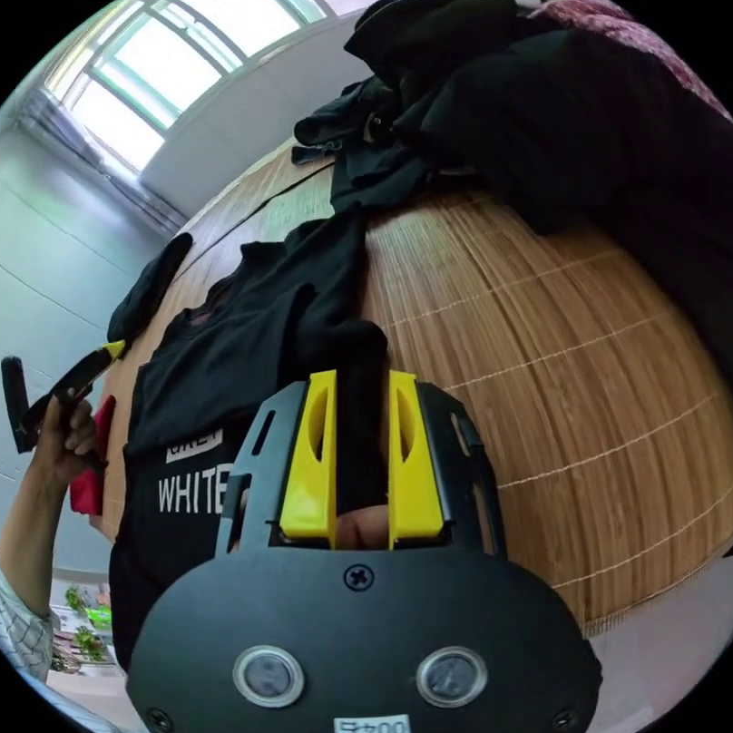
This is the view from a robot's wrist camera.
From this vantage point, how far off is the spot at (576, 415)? approx. 131 mm
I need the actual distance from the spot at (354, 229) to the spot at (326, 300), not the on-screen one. approx. 128 mm
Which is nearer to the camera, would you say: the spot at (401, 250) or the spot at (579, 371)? the spot at (579, 371)
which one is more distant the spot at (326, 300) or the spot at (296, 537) the spot at (326, 300)
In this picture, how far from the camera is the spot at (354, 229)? approx. 303 mm
